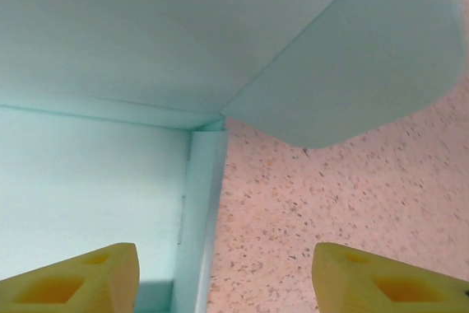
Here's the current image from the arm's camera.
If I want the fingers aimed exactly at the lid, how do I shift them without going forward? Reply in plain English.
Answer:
It needs 12 mm to the left and 62 mm up.
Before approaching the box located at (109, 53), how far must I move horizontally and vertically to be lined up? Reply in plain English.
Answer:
That's 37 mm to the left and 52 mm up.
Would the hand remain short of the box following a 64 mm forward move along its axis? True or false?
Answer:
false
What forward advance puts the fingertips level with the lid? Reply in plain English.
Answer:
The lid: 23 mm.
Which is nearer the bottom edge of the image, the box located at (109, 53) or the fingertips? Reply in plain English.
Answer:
The fingertips are closer to the bottom edge than the box located at (109, 53).
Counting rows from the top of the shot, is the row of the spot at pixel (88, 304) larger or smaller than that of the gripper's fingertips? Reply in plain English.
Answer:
The row number is larger for the spot at pixel (88, 304).
